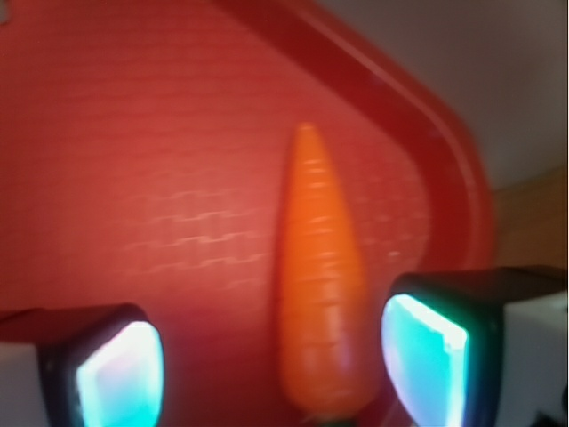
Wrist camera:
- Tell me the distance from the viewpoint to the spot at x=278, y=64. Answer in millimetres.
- 129 millimetres.
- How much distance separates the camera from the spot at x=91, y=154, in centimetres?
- 10.6 centimetres.
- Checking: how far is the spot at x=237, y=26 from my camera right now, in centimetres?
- 12.9 centimetres.
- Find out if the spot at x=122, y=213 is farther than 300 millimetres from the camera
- No.
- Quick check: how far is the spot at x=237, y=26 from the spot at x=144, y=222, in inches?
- 3.8 inches.
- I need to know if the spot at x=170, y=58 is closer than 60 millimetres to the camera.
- No.
